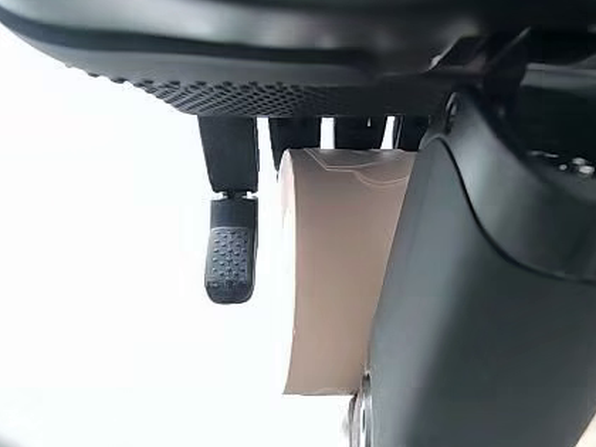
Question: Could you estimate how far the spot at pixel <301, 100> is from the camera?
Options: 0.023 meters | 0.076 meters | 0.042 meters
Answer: 0.076 meters

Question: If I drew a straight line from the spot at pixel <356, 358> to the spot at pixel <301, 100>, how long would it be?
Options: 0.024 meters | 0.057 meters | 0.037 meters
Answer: 0.057 meters

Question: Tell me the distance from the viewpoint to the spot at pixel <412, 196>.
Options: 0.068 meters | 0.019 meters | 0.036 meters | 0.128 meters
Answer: 0.068 meters

